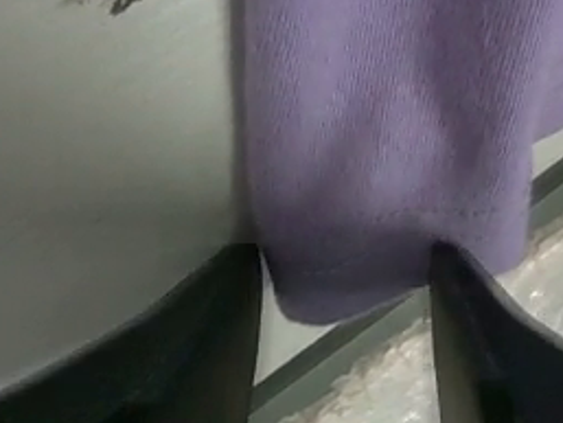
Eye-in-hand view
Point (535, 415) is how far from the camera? About 7.3 cm.
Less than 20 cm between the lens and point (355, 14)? Yes.
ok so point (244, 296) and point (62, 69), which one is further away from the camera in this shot Point (244, 296).
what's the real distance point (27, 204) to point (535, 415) About 7.0 cm.
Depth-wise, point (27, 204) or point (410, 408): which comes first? Point (27, 204).
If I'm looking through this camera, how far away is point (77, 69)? About 10.2 cm.
